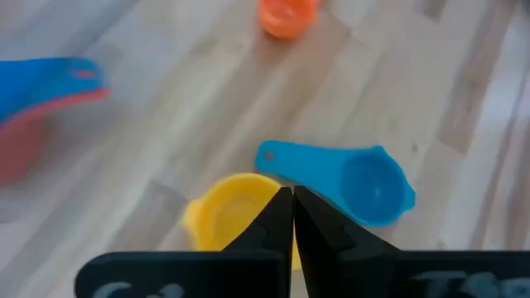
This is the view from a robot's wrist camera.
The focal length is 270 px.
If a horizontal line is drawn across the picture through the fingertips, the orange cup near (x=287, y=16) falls above it.
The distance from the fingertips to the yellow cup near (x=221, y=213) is 13.8 cm.
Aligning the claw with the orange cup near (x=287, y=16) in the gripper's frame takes 1.0 cm to the right and 9.3 cm up.
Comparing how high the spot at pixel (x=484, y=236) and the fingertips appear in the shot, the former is lower.
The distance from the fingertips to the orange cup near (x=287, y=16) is 23.4 cm.
